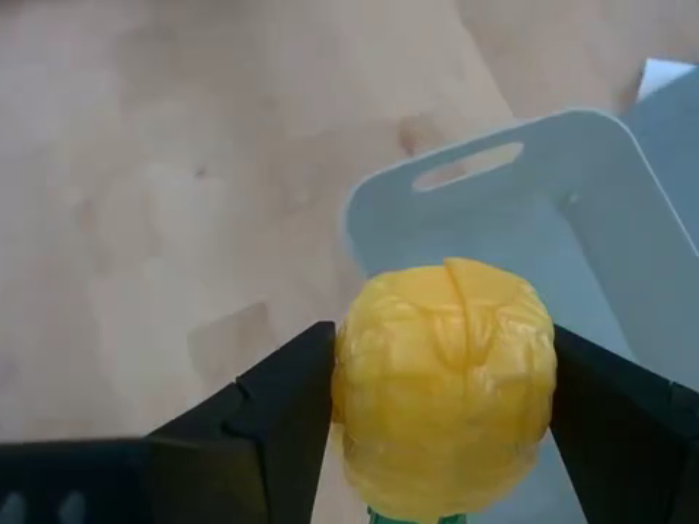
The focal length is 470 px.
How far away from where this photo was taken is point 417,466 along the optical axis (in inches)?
3.03

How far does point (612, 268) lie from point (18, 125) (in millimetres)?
372

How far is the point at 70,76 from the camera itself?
331 mm

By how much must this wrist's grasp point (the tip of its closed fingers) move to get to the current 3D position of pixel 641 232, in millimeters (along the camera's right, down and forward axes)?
(114, -34, 97)

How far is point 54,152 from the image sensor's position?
12.43 inches

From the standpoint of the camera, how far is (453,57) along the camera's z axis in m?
0.308

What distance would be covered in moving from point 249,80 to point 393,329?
281mm

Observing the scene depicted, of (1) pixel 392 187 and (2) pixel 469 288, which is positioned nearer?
(2) pixel 469 288

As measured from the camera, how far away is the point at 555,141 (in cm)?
22.2

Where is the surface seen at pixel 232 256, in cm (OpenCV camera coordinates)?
(-6.7, -0.3, 28.4)

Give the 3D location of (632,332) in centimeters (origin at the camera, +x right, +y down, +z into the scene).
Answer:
(15.2, 3.8, 23.7)

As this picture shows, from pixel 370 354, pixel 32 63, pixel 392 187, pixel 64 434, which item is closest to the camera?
pixel 370 354

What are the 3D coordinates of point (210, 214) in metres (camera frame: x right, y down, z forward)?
(-0.082, -0.028, 0.293)

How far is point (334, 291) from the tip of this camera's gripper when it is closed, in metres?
0.167

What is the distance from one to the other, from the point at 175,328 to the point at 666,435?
10.18 inches

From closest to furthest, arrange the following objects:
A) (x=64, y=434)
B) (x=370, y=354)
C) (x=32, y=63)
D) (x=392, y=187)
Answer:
1. (x=370, y=354)
2. (x=392, y=187)
3. (x=64, y=434)
4. (x=32, y=63)

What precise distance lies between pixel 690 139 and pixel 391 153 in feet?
0.597

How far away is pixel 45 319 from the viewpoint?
285mm

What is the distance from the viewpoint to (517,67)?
301 mm

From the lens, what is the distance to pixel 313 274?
0.276 meters

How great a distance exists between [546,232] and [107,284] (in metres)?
0.258

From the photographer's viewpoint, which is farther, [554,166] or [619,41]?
[619,41]

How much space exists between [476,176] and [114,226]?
215 mm

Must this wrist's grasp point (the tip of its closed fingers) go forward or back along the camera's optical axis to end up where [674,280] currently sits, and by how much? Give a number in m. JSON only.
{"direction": "forward", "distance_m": 0.087}

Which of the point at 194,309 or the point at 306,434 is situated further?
the point at 194,309

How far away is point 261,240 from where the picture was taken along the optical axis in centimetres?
28.5

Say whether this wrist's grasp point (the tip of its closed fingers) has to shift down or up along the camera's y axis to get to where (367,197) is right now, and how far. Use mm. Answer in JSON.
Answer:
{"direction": "up", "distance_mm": 50}
